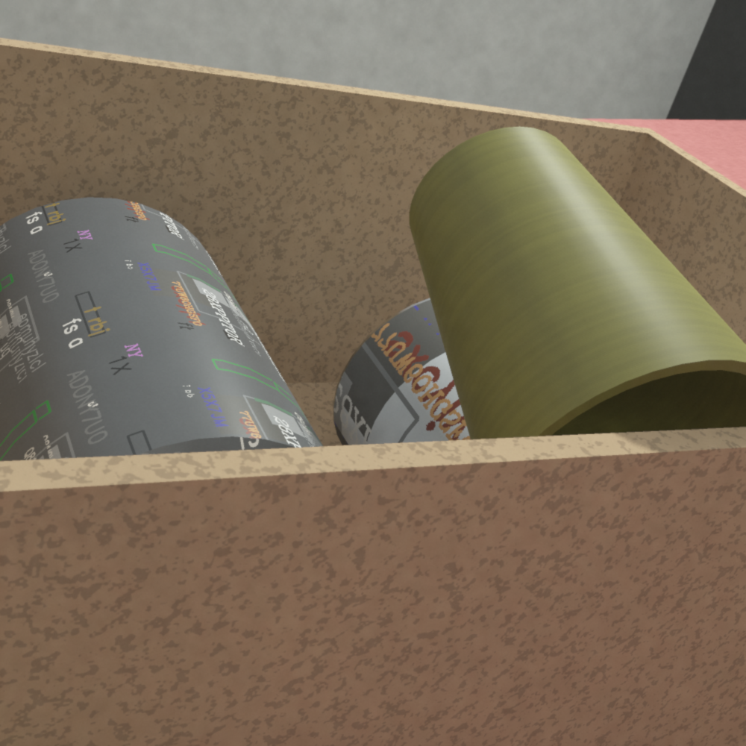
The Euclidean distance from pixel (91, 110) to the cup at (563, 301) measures 0.17 m.
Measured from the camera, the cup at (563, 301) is 0.22 m away.
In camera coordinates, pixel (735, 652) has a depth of 0.25 m.
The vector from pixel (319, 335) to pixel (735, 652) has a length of 0.20 m.
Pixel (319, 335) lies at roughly 0.39 m from the camera.
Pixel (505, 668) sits 0.21 m from the camera.
